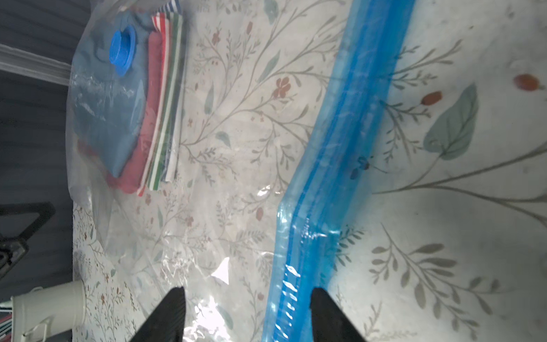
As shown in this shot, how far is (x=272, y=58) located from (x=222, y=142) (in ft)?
0.27

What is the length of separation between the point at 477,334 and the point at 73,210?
77.9cm

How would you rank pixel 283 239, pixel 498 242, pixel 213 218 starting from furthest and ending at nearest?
pixel 213 218 → pixel 283 239 → pixel 498 242

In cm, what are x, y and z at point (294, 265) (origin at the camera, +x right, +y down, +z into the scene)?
(1.3, 5.7, 15.7)

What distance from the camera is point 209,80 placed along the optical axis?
23.6cm

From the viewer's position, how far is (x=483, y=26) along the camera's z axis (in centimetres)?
11.6

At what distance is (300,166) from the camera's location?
0.17m

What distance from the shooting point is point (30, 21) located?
509 mm

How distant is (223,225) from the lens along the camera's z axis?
218 mm

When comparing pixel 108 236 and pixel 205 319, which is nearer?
pixel 205 319

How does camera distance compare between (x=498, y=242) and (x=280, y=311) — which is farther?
(x=280, y=311)

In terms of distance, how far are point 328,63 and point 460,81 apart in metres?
0.07

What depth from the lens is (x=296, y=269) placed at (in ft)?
0.51

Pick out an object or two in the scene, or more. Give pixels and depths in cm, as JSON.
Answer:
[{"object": "zip strip", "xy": [359, 107], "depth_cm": 14.3}]

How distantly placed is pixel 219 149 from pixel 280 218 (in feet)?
0.31

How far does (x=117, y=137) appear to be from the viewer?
0.26 m

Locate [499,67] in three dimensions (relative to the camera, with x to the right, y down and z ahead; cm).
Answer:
(9.8, -4.2, 11.3)

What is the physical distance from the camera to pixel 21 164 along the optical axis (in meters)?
0.55
